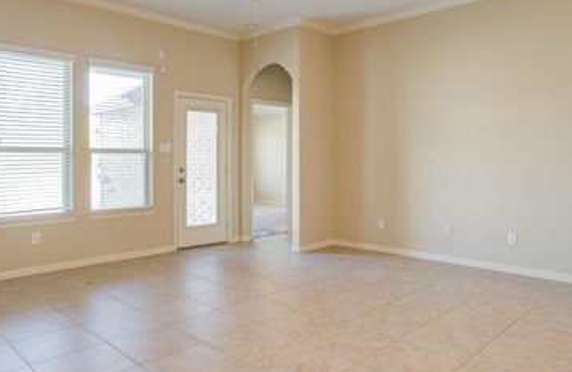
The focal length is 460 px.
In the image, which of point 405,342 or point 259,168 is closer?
point 405,342

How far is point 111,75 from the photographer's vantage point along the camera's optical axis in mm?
5458

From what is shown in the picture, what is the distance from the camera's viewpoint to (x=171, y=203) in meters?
6.10

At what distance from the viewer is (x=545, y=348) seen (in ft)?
10.0

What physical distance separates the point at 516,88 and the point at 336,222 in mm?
2912

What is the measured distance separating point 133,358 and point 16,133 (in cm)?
302

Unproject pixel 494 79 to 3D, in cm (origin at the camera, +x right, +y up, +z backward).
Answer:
(227, 117, -495)

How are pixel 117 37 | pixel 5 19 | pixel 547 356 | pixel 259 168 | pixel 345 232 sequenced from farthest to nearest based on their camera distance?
pixel 259 168 → pixel 345 232 → pixel 117 37 → pixel 5 19 → pixel 547 356

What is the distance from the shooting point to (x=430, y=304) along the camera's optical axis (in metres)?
3.95

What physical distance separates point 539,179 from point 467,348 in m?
2.42

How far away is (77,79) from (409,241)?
14.3 ft

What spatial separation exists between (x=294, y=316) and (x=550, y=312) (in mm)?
2052

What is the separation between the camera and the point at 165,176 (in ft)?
19.8

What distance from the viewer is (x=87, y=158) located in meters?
5.25

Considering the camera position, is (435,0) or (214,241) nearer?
(435,0)

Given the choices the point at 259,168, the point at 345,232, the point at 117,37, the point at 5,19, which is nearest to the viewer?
the point at 5,19

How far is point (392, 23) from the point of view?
579cm

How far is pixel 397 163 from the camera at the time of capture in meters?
5.85

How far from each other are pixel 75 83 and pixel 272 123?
751 centimetres

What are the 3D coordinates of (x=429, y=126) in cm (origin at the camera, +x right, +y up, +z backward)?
(173, 72, -552)

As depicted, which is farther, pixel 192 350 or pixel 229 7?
pixel 229 7

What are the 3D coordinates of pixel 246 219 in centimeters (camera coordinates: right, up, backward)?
(-59, -49, -696)

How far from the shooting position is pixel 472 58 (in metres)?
5.09
